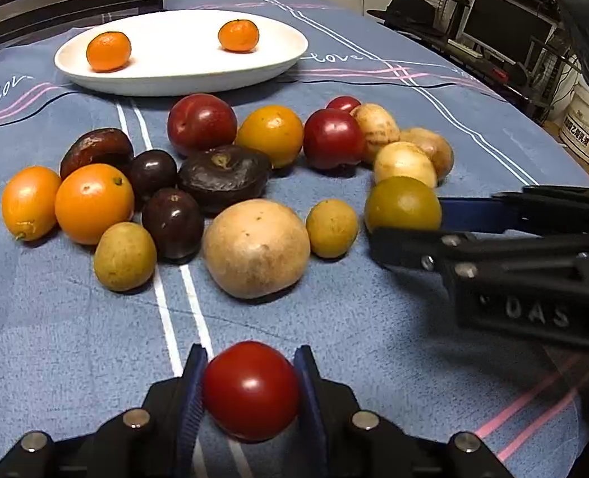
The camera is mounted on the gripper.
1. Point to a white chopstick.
not visible
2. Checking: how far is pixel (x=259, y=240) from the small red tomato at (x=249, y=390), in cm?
5.7 cm
